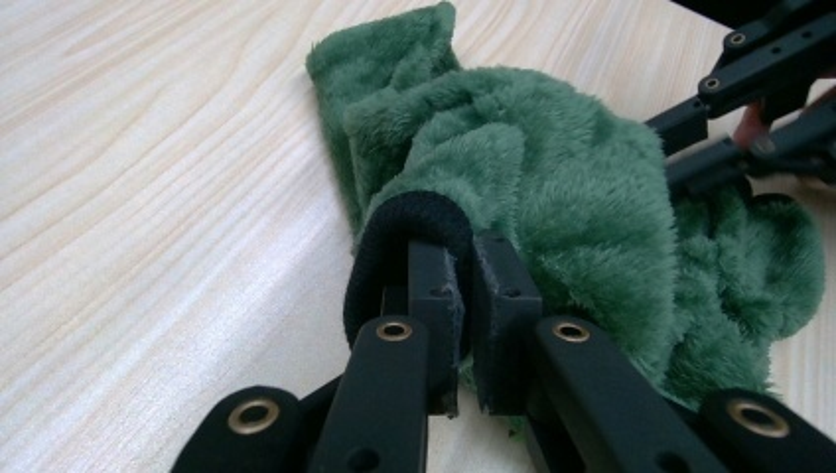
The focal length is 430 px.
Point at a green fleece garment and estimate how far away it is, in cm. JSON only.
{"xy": [695, 276], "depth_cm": 16.9}
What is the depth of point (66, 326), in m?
0.14
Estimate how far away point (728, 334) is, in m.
0.15
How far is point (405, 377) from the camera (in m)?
0.06
